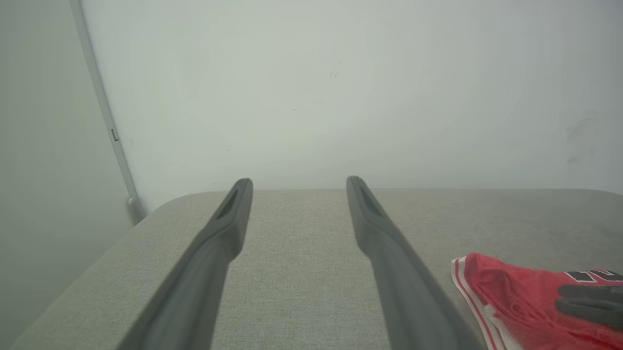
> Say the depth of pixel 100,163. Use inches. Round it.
about 26 in
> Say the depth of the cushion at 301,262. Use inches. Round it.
about 13 in
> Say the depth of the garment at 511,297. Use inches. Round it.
about 9 in
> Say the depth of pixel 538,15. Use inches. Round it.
about 22 in
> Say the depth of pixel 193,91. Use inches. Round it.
about 26 in
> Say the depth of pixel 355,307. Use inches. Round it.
about 10 in
